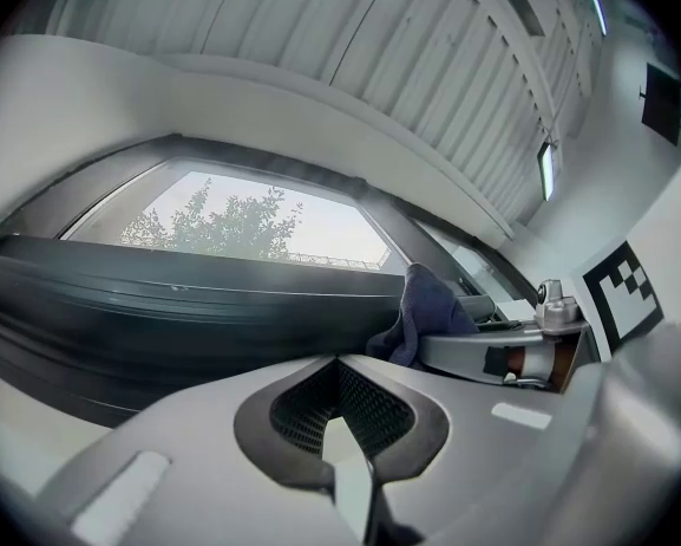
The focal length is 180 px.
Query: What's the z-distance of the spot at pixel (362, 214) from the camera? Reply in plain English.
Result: Maybe 83.4 cm.
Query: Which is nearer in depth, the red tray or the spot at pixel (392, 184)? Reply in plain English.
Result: The camera can't see the red tray from here.
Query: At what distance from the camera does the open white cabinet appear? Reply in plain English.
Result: There isn't an open white cabinet in this view.
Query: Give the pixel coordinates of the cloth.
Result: (424, 316)
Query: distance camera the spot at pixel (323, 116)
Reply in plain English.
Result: Somewhere near 64.7 cm.
